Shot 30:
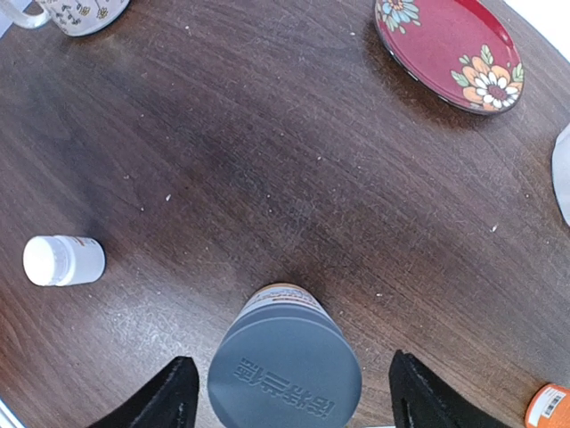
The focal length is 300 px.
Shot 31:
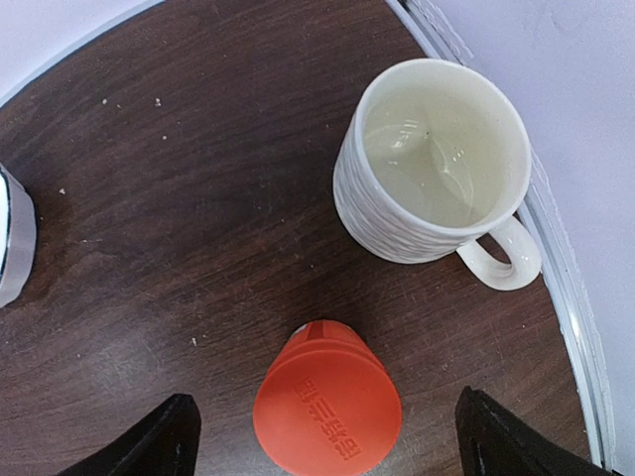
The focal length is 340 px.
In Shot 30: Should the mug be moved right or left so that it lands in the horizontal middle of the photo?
right
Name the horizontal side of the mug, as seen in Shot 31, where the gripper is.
left
